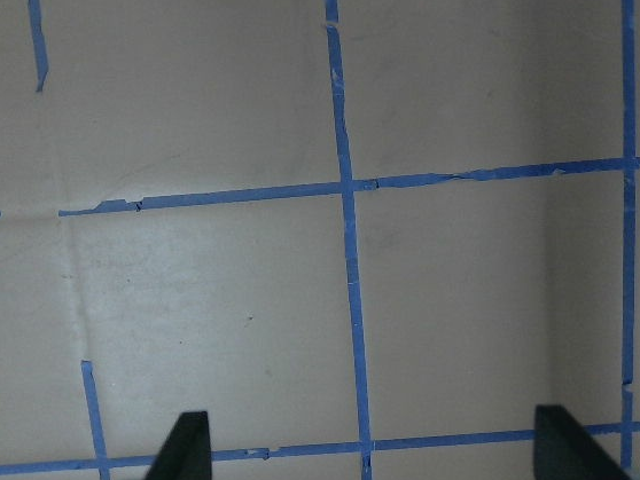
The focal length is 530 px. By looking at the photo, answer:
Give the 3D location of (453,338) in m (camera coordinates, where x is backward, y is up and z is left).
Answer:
(-0.469, -0.087, -0.117)

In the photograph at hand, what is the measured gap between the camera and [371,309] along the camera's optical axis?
46.7cm

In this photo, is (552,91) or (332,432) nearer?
(552,91)

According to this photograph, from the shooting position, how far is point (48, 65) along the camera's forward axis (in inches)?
17.32

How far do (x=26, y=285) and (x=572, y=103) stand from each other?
19.32 inches

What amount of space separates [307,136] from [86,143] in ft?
0.61

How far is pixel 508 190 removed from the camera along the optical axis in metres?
0.44

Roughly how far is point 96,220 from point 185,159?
94 mm

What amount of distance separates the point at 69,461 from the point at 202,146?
0.32 metres

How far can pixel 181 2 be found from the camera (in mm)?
427

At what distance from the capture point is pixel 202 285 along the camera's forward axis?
46.9 cm

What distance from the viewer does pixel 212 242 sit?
1.513 feet

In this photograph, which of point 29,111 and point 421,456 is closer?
point 29,111

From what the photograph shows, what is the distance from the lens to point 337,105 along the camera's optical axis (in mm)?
437

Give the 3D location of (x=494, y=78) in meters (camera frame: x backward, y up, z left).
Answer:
(-0.429, 0.132, -0.142)

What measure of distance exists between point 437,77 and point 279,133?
0.451ft

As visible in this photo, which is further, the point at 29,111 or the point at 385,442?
the point at 385,442

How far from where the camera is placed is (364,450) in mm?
491

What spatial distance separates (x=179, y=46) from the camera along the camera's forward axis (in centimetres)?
43.3

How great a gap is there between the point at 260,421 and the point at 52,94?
0.34 metres

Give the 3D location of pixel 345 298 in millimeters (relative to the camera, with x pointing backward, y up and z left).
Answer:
(-466, -51, -23)
